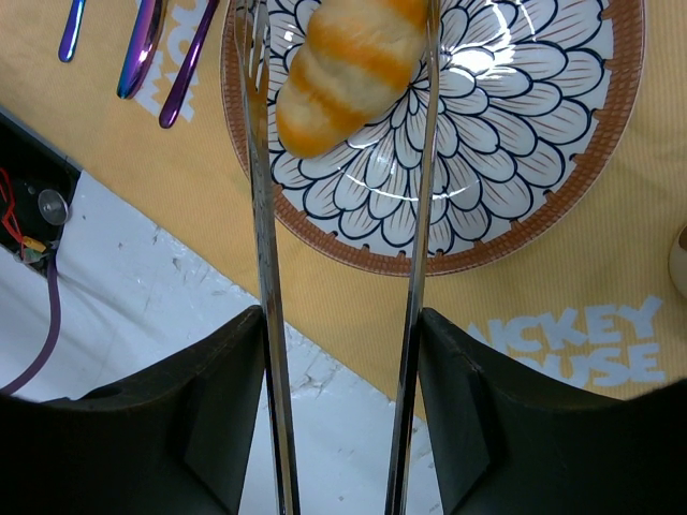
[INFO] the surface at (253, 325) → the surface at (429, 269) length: 13.6 cm
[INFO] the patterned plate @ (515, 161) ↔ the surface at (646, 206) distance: 7.3 cm
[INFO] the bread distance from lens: 20.1 cm
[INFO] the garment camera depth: no garment in view
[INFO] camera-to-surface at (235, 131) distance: 24.9 cm
